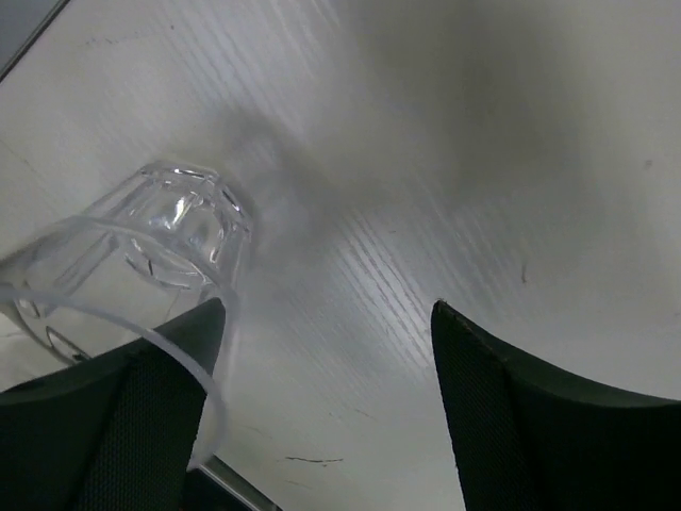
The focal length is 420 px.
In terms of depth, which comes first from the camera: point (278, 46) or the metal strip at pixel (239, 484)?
It looks like point (278, 46) is nearer.

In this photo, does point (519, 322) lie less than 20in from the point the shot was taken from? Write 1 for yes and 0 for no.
1

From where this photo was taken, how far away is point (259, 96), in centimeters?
Around 14.9cm.

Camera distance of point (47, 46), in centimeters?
I'd estimate 15.1cm.

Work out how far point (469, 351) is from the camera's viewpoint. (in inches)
Depth: 4.0in.

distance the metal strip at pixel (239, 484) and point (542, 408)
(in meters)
Just about 0.315m.

